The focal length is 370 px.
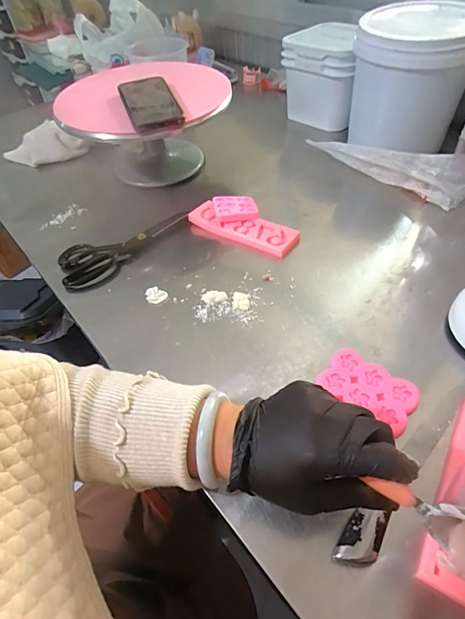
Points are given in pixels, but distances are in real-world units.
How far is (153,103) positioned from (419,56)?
42.7cm

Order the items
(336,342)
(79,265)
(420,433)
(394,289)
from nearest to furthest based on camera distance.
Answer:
(420,433) < (336,342) < (394,289) < (79,265)

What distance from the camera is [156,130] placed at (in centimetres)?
54.9

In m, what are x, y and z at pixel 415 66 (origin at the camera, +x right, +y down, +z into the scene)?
(0.295, -0.391, 0.591)

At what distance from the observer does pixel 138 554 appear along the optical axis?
0.509m

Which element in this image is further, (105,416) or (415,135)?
(415,135)

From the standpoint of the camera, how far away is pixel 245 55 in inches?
42.07

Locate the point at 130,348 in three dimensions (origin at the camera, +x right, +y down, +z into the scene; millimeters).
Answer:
(-121, 47, 443)

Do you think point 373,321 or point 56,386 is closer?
point 56,386

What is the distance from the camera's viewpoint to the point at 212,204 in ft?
1.956

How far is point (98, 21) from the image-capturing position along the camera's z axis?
1866 mm

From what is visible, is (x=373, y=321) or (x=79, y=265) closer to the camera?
(x=373, y=321)

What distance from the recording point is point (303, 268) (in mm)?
502

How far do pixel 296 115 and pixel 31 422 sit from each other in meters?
0.785

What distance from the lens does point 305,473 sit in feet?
0.799

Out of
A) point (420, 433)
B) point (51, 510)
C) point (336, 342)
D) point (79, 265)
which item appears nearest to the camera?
point (51, 510)

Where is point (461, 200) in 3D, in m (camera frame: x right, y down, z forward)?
(0.364, -0.172, 0.574)

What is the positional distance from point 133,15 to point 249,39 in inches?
12.38

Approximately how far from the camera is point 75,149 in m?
0.786

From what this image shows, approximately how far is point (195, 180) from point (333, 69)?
334 millimetres

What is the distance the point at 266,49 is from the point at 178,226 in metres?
0.763

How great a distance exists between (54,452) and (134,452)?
7.1 centimetres

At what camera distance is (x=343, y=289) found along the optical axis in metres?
0.473
